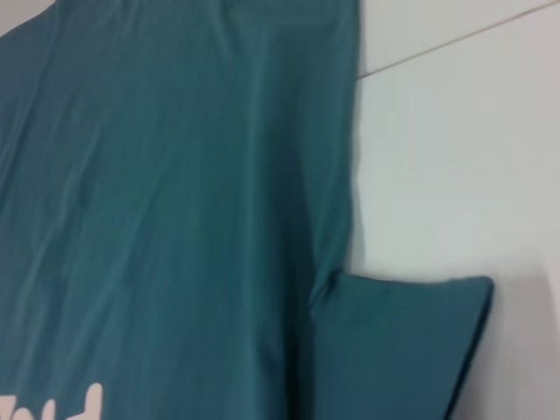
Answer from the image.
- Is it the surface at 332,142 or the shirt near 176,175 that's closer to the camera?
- The surface at 332,142
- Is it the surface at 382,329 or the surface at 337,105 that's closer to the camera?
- The surface at 382,329
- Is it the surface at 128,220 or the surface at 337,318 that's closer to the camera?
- The surface at 337,318
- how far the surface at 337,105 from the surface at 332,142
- 28 millimetres
